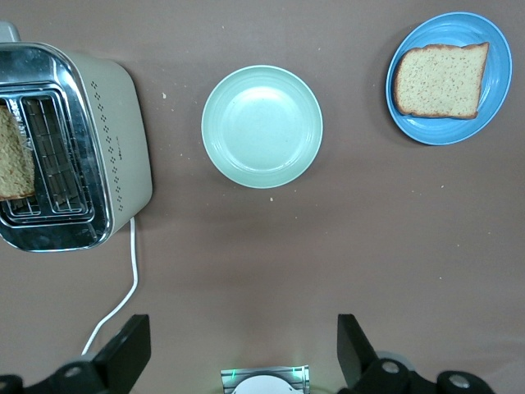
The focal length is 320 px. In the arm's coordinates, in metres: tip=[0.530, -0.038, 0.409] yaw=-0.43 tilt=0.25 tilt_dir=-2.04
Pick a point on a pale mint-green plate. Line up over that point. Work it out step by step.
Pale mint-green plate: at (261, 115)
Spot straight below the gripper: (261, 158)
Error right in the image ≈ 0.001 m
Error up in the image ≈ 0.073 m
Image right, in the arm's axes = (cos(yaw), sin(yaw)) = (cos(-0.43), sin(-0.43)) = (0.909, -0.417)
Image up, in the arm's axes = (-sin(yaw), cos(yaw)) = (0.417, 0.909)
Move = error right × image right + error up × image up = 0.001 × (0.909, -0.417) + 0.073 × (0.417, 0.909) = (0.031, 0.066) m
Target = tip + move = (0.530, -0.038) + (0.031, 0.066) = (0.561, 0.028) m
Length of the move = √(0.031² + 0.066²) = 0.073 m
Lined up to begin with (within 0.02 m)? 0.073 ≥ 0.02, so no
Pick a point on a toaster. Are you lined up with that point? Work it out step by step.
Toaster: at (71, 102)
Spot straight below the gripper: (261, 158)
Error right in the image ≈ -0.209 m
Error up in the image ≈ 0.104 m
Image right, in the arm's axes = (cos(yaw), sin(yaw)) = (cos(-0.43), sin(-0.43)) = (0.909, -0.417)
Image up, in the arm's axes = (-sin(yaw), cos(yaw)) = (0.417, 0.909)
Move = error right × image right + error up × image up = -0.209 × (0.909, -0.417) + 0.104 × (0.417, 0.909) = (-0.147, 0.182) m
Target = tip + move = (0.530, -0.038) + (-0.147, 0.182) = (0.383, 0.144) m
Length of the move = √((-0.147)² + 0.182²) = 0.234 m
Lined up (within 0.02 m)? 0.234 ≥ 0.02, so no
